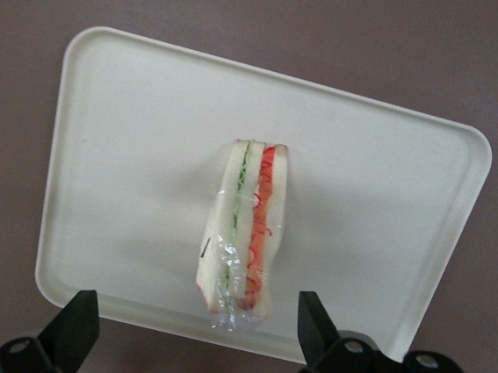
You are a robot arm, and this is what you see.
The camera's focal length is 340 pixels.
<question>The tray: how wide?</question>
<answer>Around 27.1 cm</answer>
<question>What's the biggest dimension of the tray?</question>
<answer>Around 38.3 cm</answer>
